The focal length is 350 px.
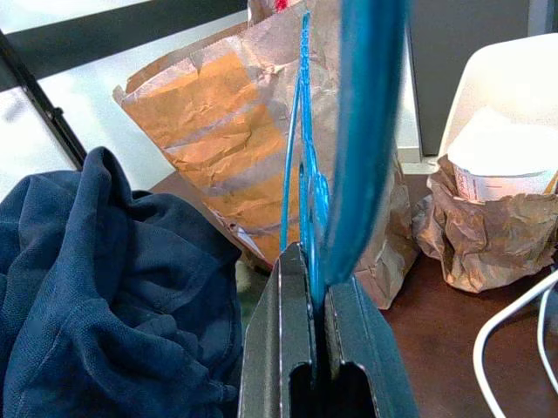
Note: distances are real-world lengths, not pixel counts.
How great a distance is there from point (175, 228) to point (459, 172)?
25.3cm

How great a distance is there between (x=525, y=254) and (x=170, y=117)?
0.30m

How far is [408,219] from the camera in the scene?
0.35 meters

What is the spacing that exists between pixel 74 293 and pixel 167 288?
8.4 cm

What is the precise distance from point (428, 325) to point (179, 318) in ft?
0.67

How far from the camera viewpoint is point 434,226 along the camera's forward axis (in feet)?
1.08

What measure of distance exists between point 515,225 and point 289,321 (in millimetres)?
265

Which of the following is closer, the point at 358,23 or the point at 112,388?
the point at 358,23

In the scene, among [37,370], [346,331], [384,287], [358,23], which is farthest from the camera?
[384,287]

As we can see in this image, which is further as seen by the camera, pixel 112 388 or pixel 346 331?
pixel 112 388

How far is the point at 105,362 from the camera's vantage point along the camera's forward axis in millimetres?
200

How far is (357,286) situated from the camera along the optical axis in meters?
0.08

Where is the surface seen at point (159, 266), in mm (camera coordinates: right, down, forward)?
(-102, 53, 296)

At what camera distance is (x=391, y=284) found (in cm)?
32.0

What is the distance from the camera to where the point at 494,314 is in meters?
0.28

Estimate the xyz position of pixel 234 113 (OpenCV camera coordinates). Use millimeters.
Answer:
(-34, -69, 267)

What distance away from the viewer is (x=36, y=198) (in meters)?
0.27

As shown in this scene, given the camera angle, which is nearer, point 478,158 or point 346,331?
point 346,331

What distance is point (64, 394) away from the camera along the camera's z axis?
0.659ft

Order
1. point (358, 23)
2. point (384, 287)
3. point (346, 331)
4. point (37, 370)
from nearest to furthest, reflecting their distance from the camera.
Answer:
point (358, 23) < point (346, 331) < point (37, 370) < point (384, 287)

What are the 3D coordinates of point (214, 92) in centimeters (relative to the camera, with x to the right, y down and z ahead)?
(-4.9, -8.3, 26.2)

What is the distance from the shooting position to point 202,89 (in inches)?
10.27

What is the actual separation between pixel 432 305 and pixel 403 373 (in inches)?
10.73
